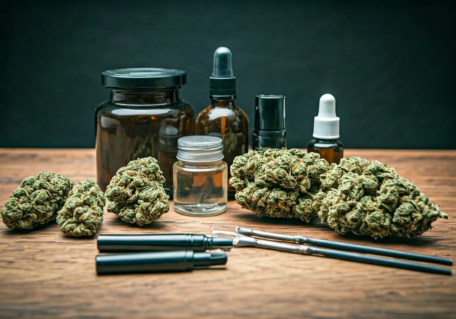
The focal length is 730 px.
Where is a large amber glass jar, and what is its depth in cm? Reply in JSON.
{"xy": [141, 120], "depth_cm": 47.7}
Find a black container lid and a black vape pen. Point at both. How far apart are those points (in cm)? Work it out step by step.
Black container lid: pixel (143, 77), depth ≈ 47.3 cm
Black vape pen: pixel (160, 242), depth ≈ 39.5 cm
Difference in the image plane ≈ 10.0 cm
Depth difference = 47.3 − 39.5 = 7.8 cm
Straight-line distance = √(difference in the image plane² + depth difference²) = √(10.0² + 7.8²) = 12.7 cm
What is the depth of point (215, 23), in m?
0.650
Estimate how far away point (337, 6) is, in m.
0.646
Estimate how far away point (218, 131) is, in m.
0.492
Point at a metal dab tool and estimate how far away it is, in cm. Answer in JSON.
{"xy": [327, 252], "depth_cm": 39.7}
